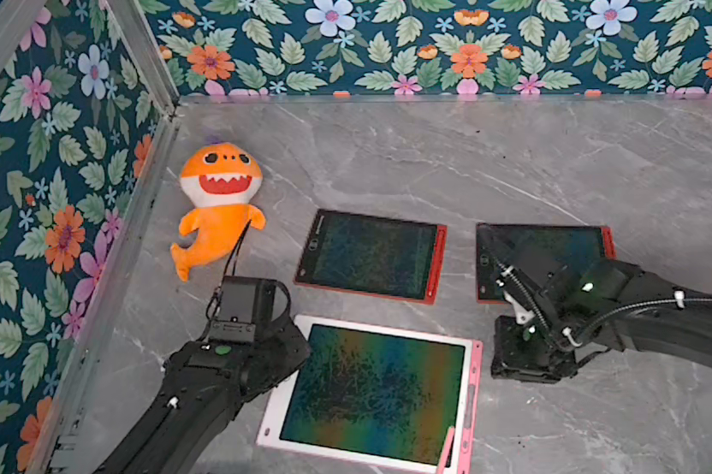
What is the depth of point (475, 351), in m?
0.908
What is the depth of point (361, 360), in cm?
89.8
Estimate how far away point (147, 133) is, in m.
1.218
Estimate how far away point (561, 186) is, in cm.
110.0
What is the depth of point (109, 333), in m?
0.938
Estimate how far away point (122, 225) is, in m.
1.108
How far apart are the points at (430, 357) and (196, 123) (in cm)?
65.4
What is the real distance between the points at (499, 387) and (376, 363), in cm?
17.8
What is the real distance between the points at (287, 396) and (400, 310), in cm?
20.1
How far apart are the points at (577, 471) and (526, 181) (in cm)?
46.8
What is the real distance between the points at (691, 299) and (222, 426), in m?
0.445
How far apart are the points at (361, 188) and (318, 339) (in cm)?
27.8
